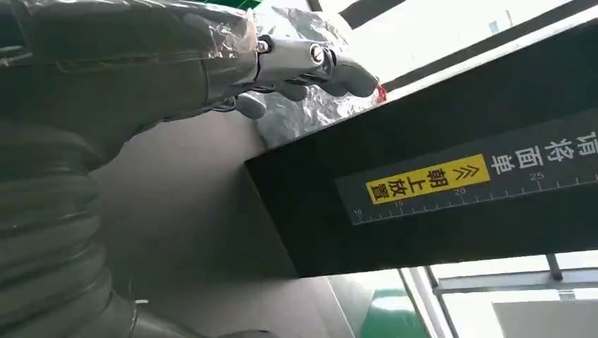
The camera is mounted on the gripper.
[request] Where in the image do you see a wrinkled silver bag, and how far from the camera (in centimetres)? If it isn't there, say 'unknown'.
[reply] column 311, row 113, 36.3 cm
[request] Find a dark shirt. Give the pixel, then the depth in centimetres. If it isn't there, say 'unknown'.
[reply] unknown
